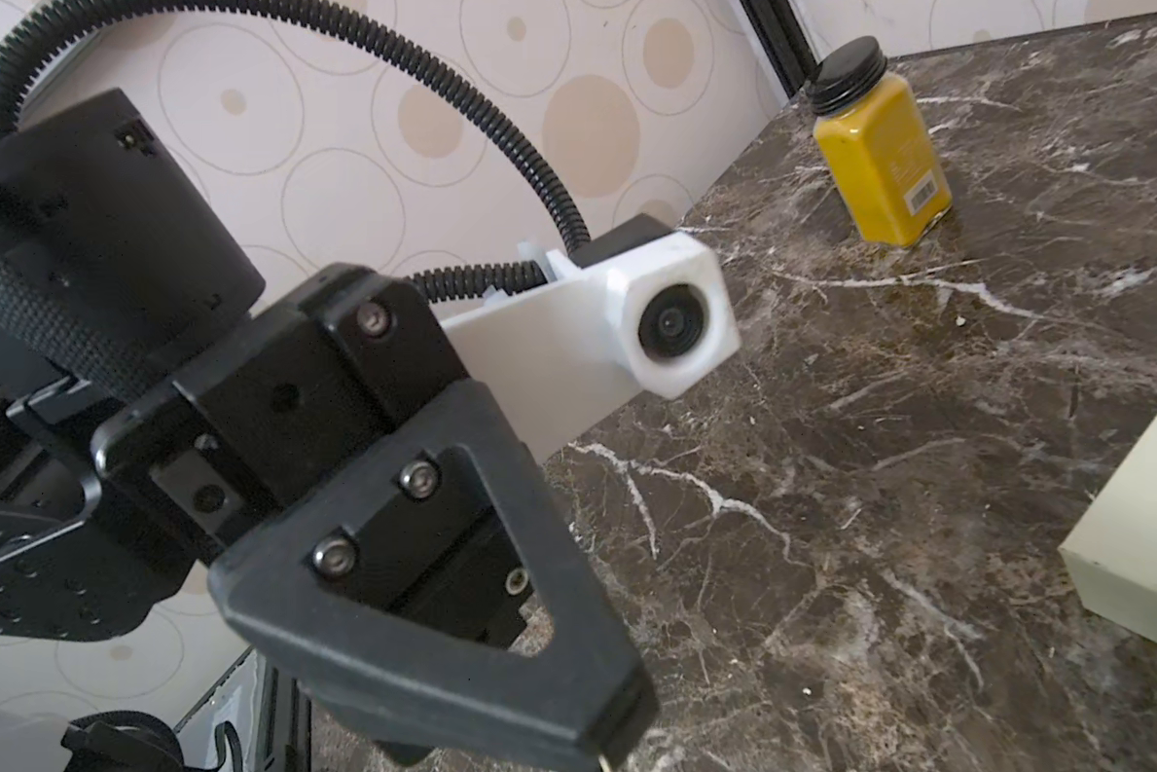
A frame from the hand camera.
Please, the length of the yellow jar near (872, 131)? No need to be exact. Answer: 11cm
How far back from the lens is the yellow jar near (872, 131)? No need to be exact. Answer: 36cm
